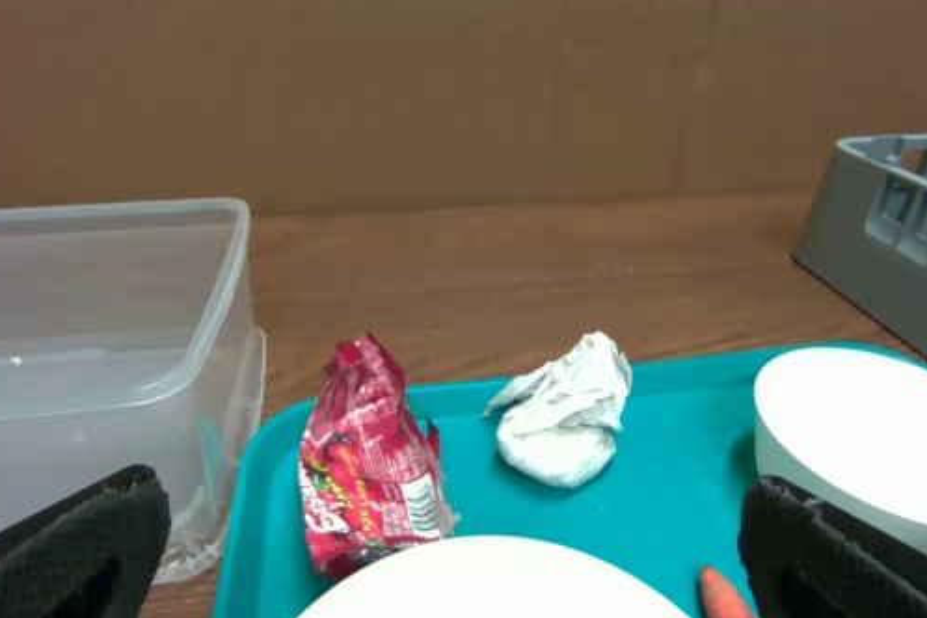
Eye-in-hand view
The along-axis distance from the fingertips to the bowl at pixel <883, 436> works out to 173mm.
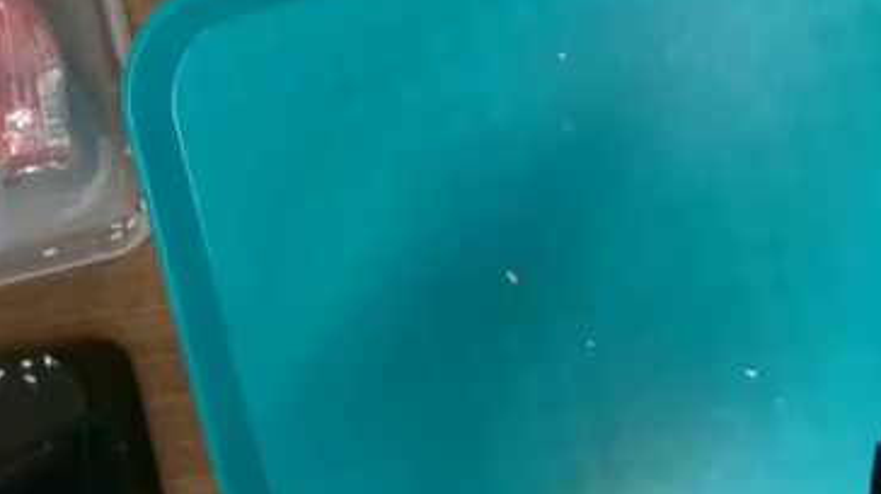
The along-axis distance from the fingertips to the teal plastic tray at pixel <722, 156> works out to 202mm.
